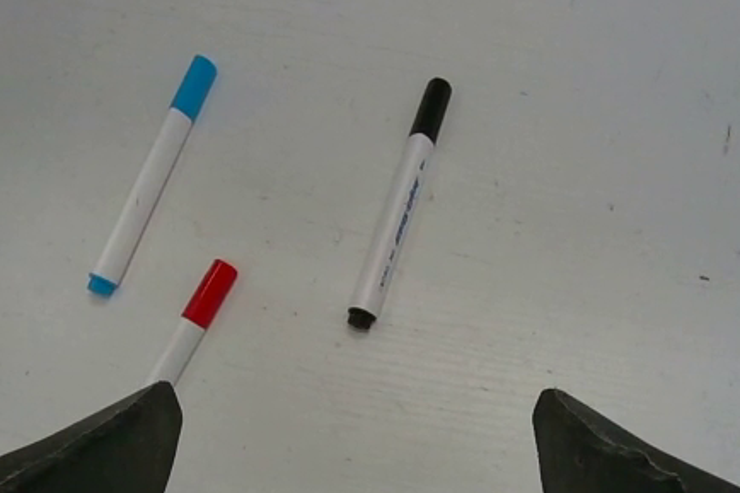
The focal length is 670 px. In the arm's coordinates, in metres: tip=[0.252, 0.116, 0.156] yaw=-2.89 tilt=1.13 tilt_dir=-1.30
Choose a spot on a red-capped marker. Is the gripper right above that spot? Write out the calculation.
Red-capped marker: at (198, 316)
Where the gripper would land: (384, 448)
Gap right in the picture ≈ -0.082 m
Gap up in the picture ≈ 0.056 m
Picture right, in the arm's axes = (cos(yaw), sin(yaw)) = (cos(-2.89), sin(-2.89)) = (-0.969, -0.249)
Picture up, in the arm's axes = (-sin(yaw), cos(yaw)) = (0.249, -0.969)
Move = gap right × picture right + gap up × picture up = -0.082 × (-0.969, -0.249) + 0.056 × (0.249, -0.969) = (0.093, -0.034) m
New position = tip + move = (0.252, 0.116) + (0.093, -0.034) = (0.345, 0.082) m
Distance to move = √(0.093² + (-0.034)²) = 0.099 m
Lined up (within 0.02 m)? 0.099 ≥ 0.02, so no
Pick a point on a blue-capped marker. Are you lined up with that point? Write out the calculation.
Blue-capped marker: at (190, 98)
Where the gripper would land: (384, 448)
Gap right in the picture ≈ -0.092 m
Gap up in the picture ≈ 0.162 m
Picture right, in the arm's axes = (cos(yaw), sin(yaw)) = (cos(-2.89), sin(-2.89)) = (-0.969, -0.249)
Picture up, in the arm's axes = (-sin(yaw), cos(yaw)) = (0.249, -0.969)
Move = gap right × picture right + gap up × picture up = -0.092 × (-0.969, -0.249) + 0.162 × (0.249, -0.969) = (0.129, -0.134) m
New position = tip + move = (0.252, 0.116) + (0.129, -0.134) = (0.381, -0.018) m
Distance to move = √(0.129² + (-0.134)²) = 0.186 m
Lined up (within 0.02 m)? 0.186 ≥ 0.02, so no
